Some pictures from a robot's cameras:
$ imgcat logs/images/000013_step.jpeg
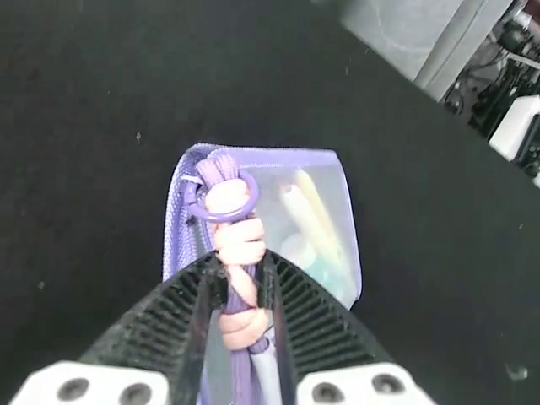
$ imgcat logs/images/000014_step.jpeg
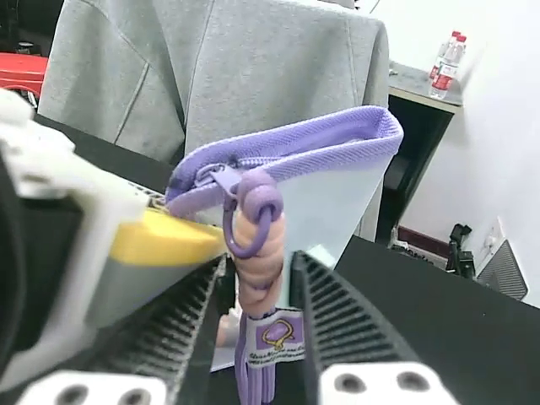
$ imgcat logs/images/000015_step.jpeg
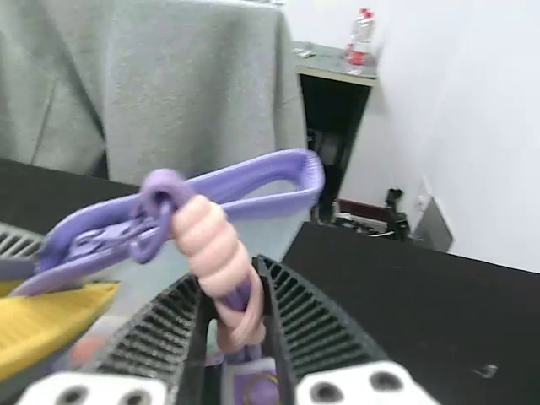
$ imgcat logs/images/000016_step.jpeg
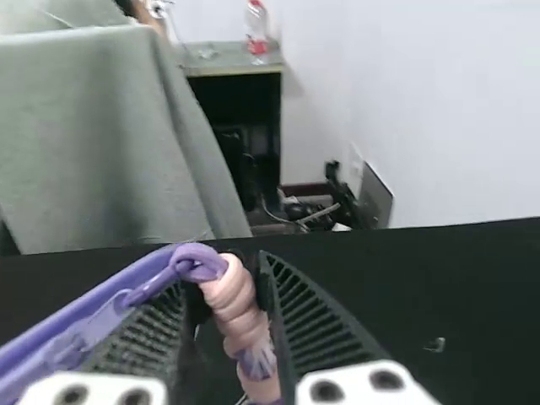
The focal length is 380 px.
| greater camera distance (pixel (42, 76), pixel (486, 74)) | Pixel (486, 74) |
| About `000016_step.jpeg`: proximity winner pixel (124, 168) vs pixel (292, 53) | Pixel (124, 168) |
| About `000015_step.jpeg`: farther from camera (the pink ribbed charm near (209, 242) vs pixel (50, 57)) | Pixel (50, 57) |
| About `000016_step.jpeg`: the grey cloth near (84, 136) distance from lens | 592 millimeters |
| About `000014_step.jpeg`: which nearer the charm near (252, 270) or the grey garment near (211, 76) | The charm |
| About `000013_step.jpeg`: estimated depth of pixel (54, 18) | 340 millimeters |
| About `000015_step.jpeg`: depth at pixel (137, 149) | 622 millimeters |
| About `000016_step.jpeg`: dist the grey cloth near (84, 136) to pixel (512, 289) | 594 millimeters |
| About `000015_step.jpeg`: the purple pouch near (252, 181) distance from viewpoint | 140 millimeters |
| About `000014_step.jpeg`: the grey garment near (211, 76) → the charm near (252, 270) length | 493 millimeters |
